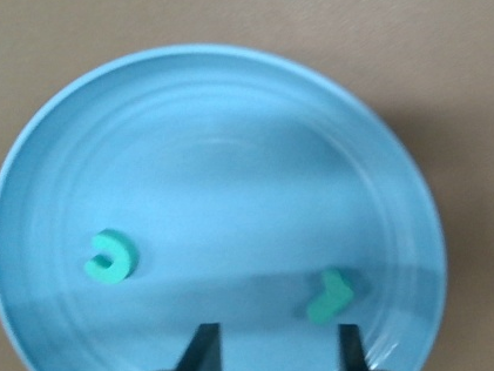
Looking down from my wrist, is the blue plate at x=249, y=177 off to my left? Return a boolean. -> true
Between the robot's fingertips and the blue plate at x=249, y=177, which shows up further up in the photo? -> the blue plate at x=249, y=177
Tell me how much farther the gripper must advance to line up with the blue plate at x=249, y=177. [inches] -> 1.7 inches
